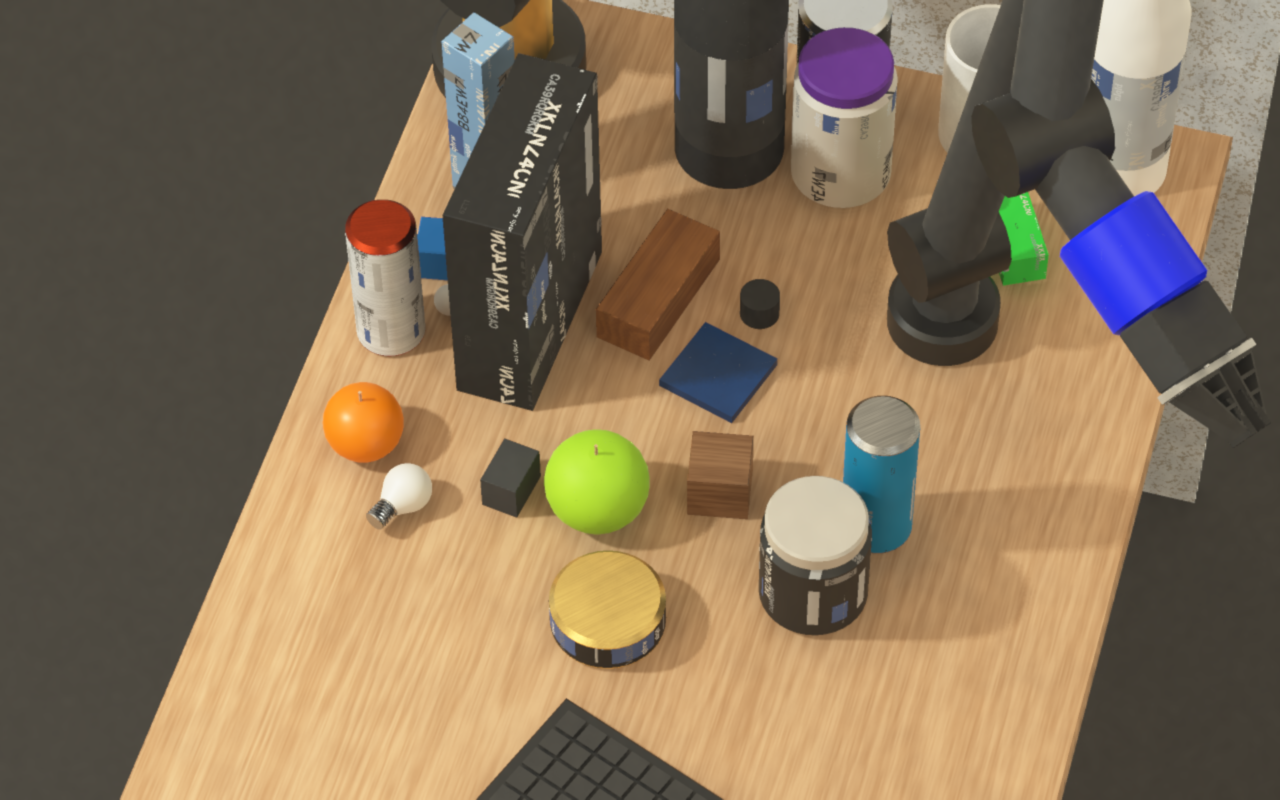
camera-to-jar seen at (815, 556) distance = 2.8 metres
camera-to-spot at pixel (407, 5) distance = 4.4 metres
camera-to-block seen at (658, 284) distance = 3.0 metres
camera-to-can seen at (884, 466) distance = 2.8 metres
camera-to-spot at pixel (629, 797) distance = 2.7 metres
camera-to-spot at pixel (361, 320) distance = 3.0 metres
